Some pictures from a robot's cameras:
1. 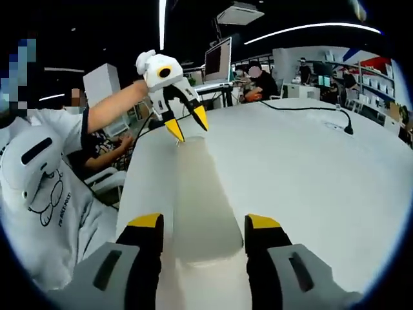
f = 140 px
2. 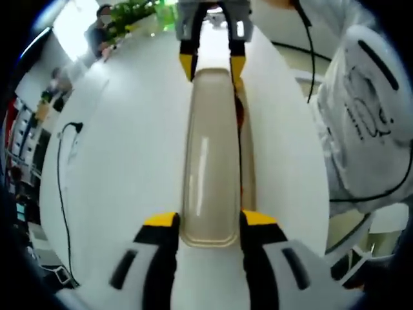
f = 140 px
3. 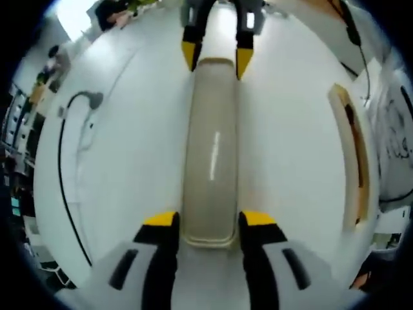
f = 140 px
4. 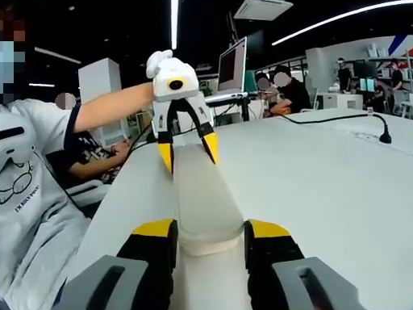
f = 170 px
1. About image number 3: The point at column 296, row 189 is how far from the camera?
~12 centimeters
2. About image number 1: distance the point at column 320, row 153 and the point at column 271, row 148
~11 centimeters
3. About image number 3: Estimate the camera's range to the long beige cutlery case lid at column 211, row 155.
~13 centimeters
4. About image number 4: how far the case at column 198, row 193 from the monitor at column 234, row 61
~72 centimeters
